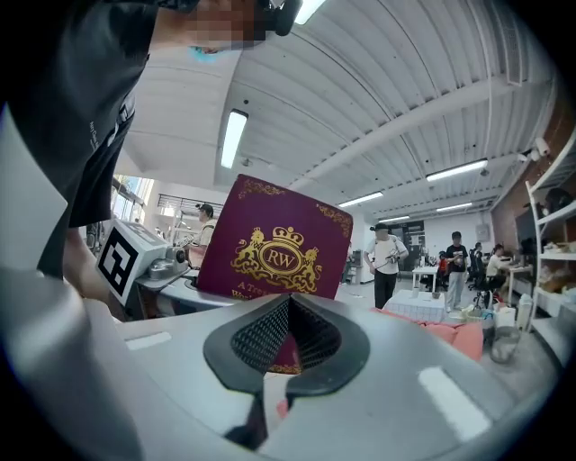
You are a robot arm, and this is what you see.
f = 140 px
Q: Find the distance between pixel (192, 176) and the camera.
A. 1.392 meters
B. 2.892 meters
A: B. 2.892 meters
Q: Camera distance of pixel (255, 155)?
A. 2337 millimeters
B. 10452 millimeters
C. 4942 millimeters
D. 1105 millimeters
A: A. 2337 millimeters
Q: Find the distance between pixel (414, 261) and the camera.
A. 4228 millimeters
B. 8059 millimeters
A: A. 4228 millimeters
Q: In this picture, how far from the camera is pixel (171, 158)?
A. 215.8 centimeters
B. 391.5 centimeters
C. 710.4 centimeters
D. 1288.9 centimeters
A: A. 215.8 centimeters
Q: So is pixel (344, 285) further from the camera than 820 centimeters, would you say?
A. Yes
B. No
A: B. No
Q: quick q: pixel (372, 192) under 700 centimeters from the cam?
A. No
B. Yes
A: B. Yes
